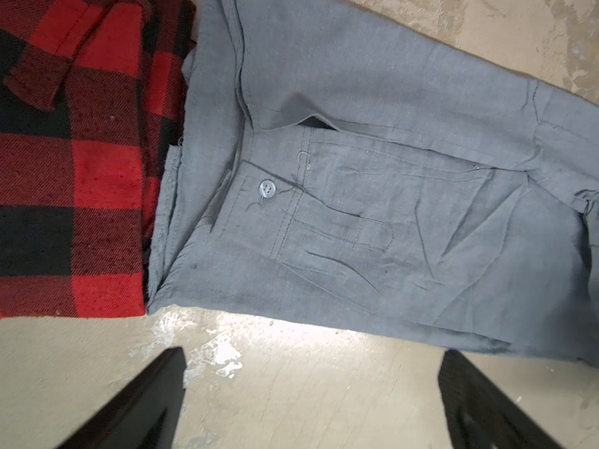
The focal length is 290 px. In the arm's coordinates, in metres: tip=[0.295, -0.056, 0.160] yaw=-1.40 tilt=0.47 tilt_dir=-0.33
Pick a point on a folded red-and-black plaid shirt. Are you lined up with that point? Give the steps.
Folded red-and-black plaid shirt: pixel (25, 151)
Going straight down, the gripper lands at: (266, 260)
Gap right in the picture ≈ -0.136 m
Gap up in the picture ≈ 0.072 m
Picture right, in the arm's axes = (cos(yaw), sin(yaw)) = (cos(-1.40), sin(-1.40)) = (0.170, -0.985)
Picture up, in the arm's axes = (-sin(yaw), cos(yaw)) = (0.985, 0.170)
Move = gap right × picture right + gap up × picture up = -0.136 × (0.170, -0.985) + 0.072 × (0.985, 0.170) = (0.048, 0.146) m
Target = tip + move = (0.295, -0.056) + (0.048, 0.146) = (0.343, 0.090) m
Length of the move = √(0.048² + 0.146²) = 0.154 m
Lined up (within 0.02 m)? 0.154 ≥ 0.02, so no
